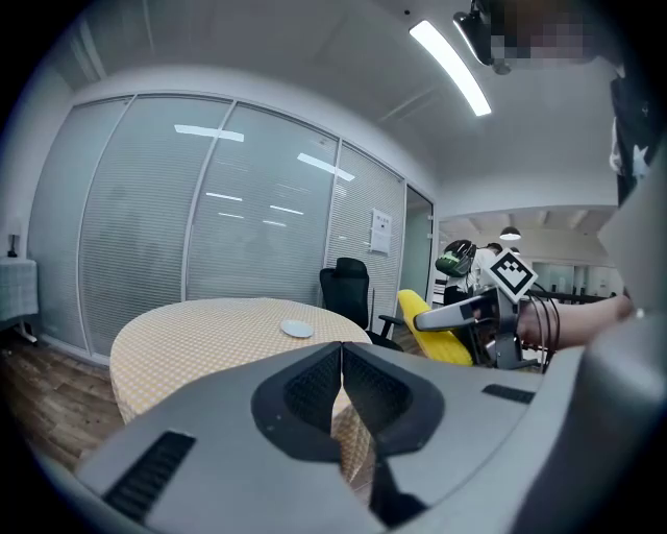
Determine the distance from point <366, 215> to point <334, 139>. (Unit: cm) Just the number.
88
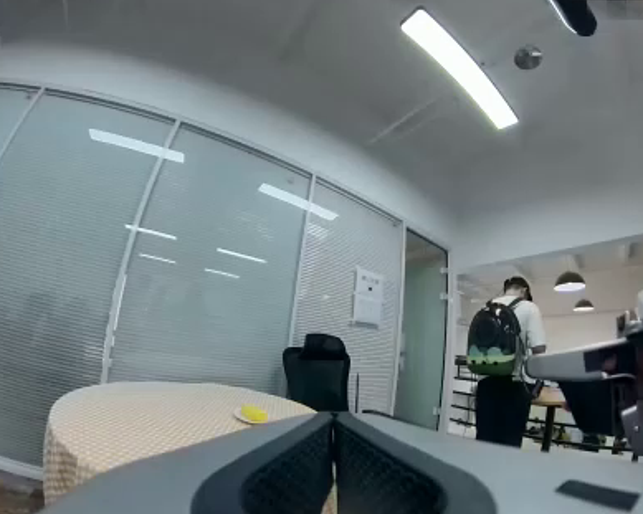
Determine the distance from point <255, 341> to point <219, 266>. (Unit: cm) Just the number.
52
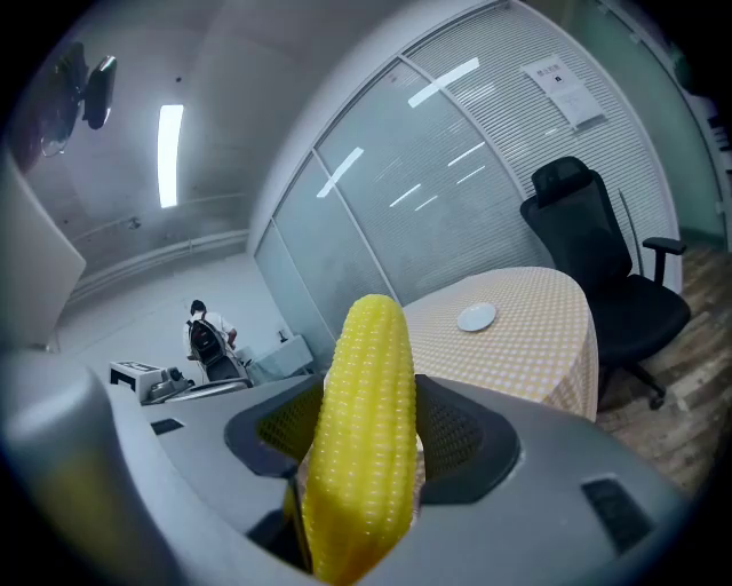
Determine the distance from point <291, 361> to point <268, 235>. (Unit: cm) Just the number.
184
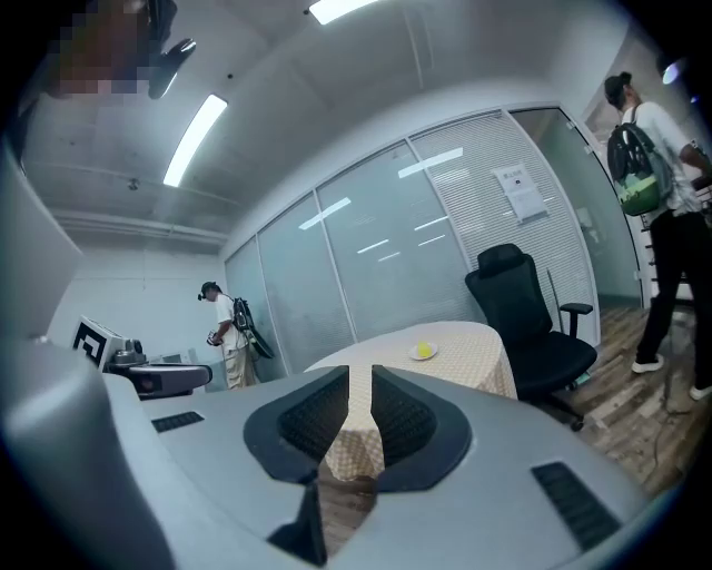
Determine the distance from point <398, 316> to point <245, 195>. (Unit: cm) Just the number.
288
